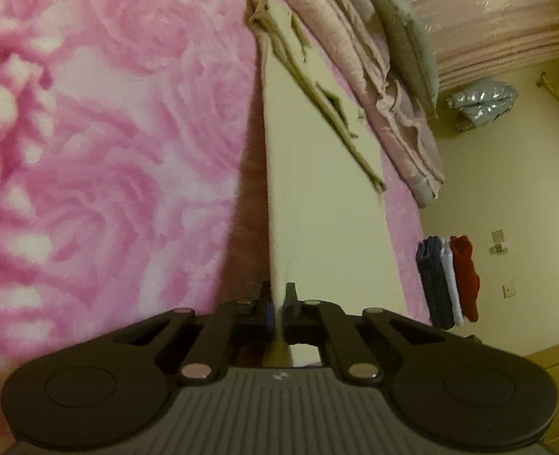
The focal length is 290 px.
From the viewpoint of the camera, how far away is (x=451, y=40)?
128.1 cm

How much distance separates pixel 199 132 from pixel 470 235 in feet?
6.64

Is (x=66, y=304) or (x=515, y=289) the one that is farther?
(x=515, y=289)

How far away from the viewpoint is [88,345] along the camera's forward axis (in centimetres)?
6.1

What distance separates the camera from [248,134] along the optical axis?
0.21 m

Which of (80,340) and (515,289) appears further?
(515,289)

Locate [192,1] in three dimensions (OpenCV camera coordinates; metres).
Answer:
(-0.079, -0.203, 0.189)

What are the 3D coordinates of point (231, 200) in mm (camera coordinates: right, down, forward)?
(-29, -16, 171)

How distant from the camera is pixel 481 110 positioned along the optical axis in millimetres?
1496

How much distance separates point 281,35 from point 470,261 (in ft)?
2.73

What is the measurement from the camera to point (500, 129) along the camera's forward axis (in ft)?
5.27

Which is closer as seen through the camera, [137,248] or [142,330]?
[142,330]

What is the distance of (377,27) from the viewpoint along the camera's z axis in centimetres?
55.8

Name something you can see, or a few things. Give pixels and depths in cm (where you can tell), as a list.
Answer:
- grey-green pillow (408, 32): 55.0 cm
- pink rose-patterned blanket (113, 166): 10.7 cm
- pale yellow garment (324, 204)

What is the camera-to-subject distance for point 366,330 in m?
0.09

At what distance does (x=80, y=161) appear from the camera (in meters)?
0.09

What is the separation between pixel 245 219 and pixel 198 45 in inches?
5.55

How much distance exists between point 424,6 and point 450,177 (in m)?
1.23
